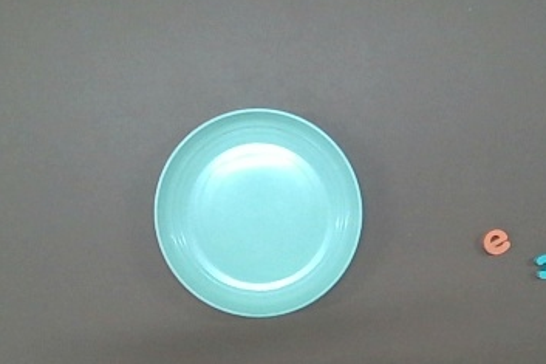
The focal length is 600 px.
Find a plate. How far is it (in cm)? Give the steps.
Position in the image: (259, 206)
Edge pixels: (258, 109), (258, 316)
Span in the image = 316 − 109 = 207 px
True span ≈ 19.8 cm
Depth = focal length × true span ÷ span in the image = 600 × 19.8 ÷ 207 = 57.4 cm
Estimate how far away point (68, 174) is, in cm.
58.5
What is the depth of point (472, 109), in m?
0.590
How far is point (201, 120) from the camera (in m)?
0.583
